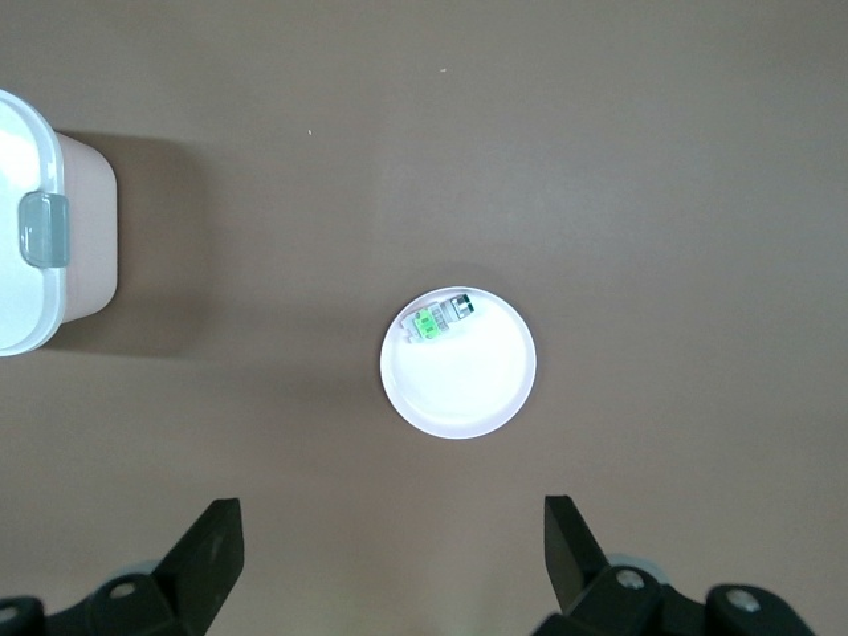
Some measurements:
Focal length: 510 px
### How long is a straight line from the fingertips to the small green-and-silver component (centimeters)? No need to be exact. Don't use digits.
forty-three centimetres

